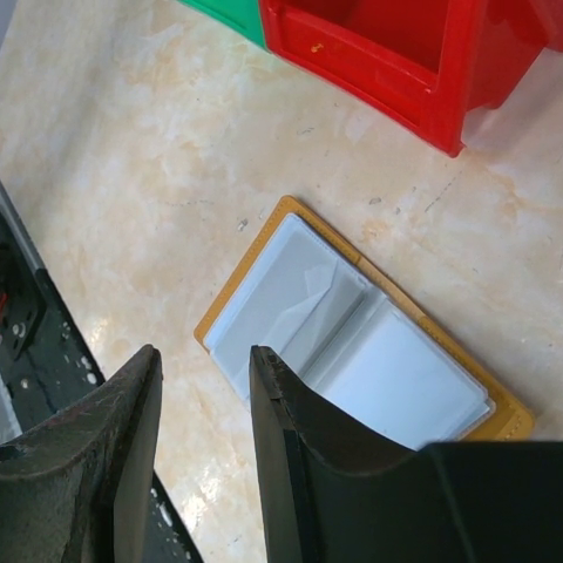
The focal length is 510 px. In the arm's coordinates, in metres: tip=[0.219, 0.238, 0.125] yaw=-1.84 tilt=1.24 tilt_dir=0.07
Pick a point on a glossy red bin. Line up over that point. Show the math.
Glossy red bin: at (474, 47)
Going straight down, the gripper lands at: (375, 370)
Gap right in the image ≈ 0.070 m
Gap up in the image ≈ 0.094 m
Image right, in the arm's axes = (cos(yaw), sin(yaw)) = (cos(-1.84), sin(-1.84)) = (-0.266, -0.964)
Image up, in the arm's axes = (-sin(yaw), cos(yaw)) = (0.964, -0.266)
Move = gap right · image right + gap up · image up = 0.070 · (-0.266, -0.964) + 0.094 · (0.964, -0.266) = (0.072, -0.092) m
New position = tip + move = (0.219, 0.238) + (0.072, -0.092) = (0.291, 0.146) m
Length of the move = √(0.072² + (-0.092)²) = 0.117 m
Lined up to begin with (within 0.02 m)? 0.117 ≥ 0.02, so no
